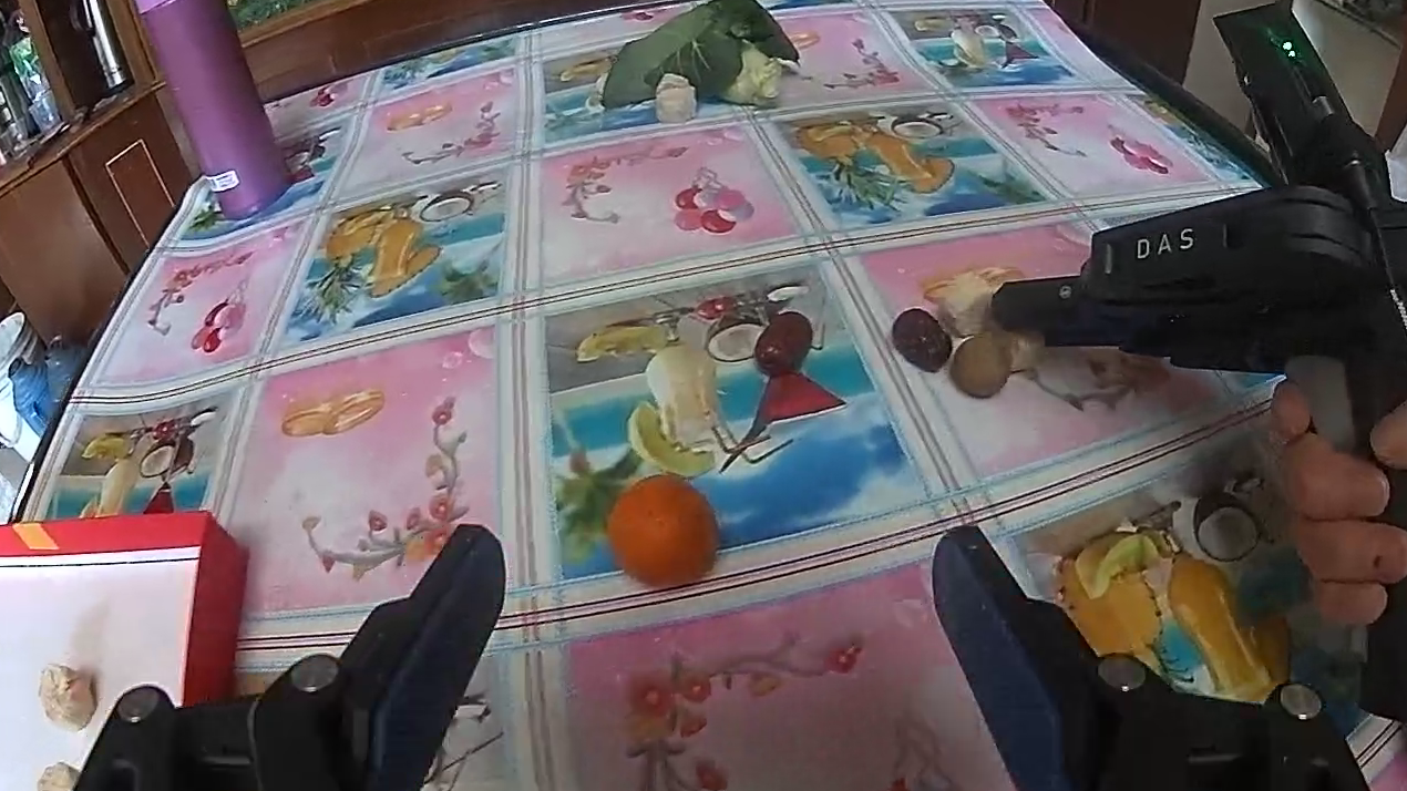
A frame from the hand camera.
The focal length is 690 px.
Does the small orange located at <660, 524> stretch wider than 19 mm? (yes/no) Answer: yes
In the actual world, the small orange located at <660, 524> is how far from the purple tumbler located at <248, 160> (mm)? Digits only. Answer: 406
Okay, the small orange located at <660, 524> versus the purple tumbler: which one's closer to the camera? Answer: small orange
